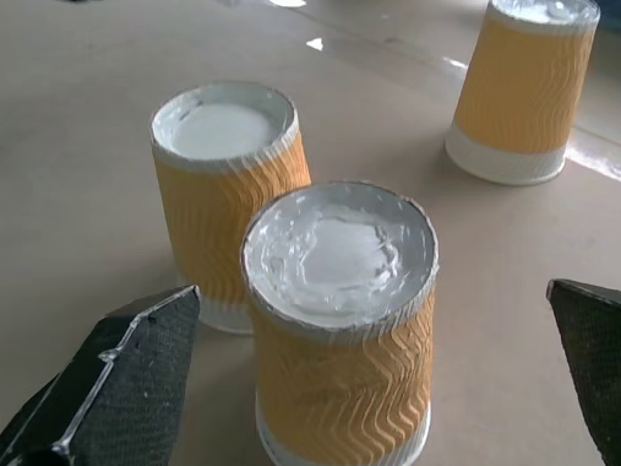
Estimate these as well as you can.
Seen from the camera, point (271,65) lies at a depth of 382mm.
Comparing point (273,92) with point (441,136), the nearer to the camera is point (273,92).
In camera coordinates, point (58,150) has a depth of 316mm.
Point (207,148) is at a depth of 176mm.
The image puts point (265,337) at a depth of 132mm.
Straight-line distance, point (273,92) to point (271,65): 207mm.
